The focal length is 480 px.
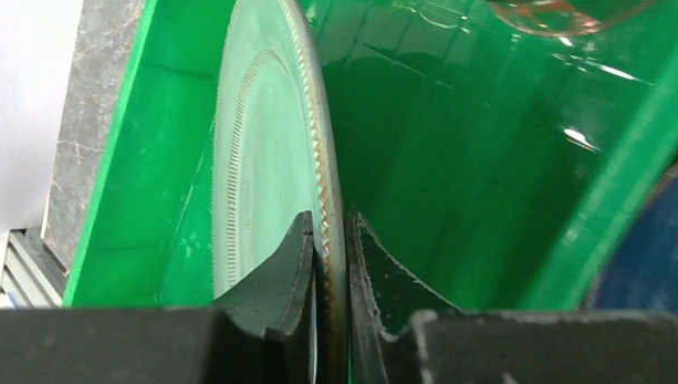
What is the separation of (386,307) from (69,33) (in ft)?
1.777

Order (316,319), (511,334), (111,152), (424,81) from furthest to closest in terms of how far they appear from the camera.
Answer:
(111,152)
(424,81)
(316,319)
(511,334)

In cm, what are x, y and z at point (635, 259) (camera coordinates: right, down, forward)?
(8.9, 2.0, 14.3)

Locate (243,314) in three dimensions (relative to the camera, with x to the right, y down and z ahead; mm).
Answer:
(-15, 19, 75)

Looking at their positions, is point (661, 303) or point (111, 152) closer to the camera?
point (661, 303)

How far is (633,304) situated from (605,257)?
37 millimetres

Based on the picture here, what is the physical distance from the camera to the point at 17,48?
1.566 feet

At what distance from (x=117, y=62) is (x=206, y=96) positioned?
0.502 ft

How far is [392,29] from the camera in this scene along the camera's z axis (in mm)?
226

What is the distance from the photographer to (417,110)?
0.718ft

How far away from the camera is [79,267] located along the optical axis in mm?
302

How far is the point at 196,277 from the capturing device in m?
0.323

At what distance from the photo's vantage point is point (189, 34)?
267mm

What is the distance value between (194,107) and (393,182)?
0.139 metres

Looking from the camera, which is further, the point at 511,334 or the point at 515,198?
the point at 515,198

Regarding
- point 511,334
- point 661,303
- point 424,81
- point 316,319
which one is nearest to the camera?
point 511,334

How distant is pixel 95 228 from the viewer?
293 millimetres

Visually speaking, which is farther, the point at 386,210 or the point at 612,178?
the point at 386,210

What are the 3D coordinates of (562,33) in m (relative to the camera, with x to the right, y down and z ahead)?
(0.085, -0.060, 0.177)

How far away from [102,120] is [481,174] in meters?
0.341

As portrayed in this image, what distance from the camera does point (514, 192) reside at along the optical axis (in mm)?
192

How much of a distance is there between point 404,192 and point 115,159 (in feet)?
0.566

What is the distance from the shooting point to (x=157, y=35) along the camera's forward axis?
0.257m
